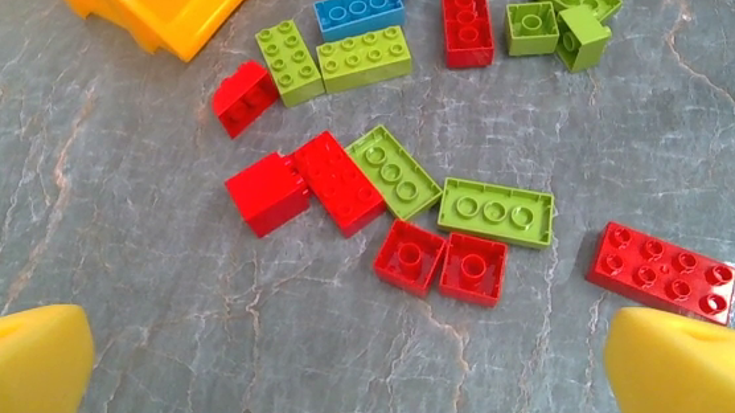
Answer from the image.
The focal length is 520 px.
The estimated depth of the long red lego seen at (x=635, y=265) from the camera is 28 centimeters.
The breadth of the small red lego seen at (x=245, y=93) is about 5 centimeters.
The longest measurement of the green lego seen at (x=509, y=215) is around 6 centimeters.
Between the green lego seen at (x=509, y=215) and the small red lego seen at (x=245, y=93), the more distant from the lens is the small red lego.
